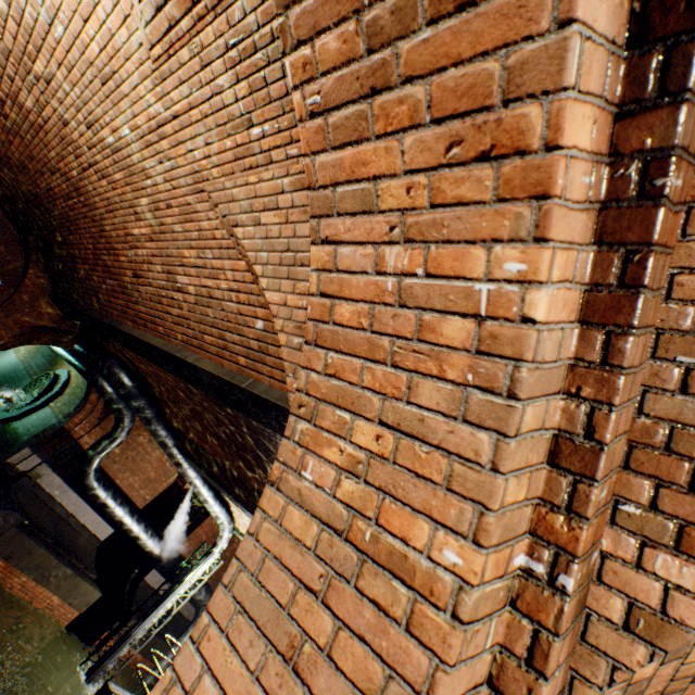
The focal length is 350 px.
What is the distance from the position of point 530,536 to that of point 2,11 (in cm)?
565

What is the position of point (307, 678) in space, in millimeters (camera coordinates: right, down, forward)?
(-97, 812, 853)

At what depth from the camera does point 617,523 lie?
113 cm

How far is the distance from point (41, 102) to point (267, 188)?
3.86m

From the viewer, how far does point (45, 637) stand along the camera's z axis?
37.3 ft

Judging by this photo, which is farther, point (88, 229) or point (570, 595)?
point (88, 229)

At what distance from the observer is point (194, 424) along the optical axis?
30.1ft

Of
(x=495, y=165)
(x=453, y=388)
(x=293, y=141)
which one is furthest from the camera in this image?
(x=293, y=141)

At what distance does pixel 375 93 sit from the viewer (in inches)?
32.6

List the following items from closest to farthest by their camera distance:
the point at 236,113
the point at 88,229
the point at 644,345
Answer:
the point at 644,345, the point at 236,113, the point at 88,229

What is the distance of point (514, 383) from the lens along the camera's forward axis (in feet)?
2.45

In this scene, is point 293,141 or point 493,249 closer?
point 493,249

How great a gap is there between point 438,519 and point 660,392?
86 cm

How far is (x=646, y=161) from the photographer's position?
0.77m

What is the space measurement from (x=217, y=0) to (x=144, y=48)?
3.19 ft

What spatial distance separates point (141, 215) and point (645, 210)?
4630mm

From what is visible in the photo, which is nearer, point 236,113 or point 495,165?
point 495,165

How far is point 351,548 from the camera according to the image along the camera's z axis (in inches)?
36.6

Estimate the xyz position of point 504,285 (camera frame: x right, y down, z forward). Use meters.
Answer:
(0.34, -0.13, 0.75)

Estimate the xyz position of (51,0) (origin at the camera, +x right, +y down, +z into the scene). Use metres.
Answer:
(-2.31, -2.71, 2.71)

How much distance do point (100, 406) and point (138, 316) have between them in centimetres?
998

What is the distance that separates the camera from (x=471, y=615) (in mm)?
760

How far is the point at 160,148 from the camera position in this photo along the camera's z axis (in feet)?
9.95
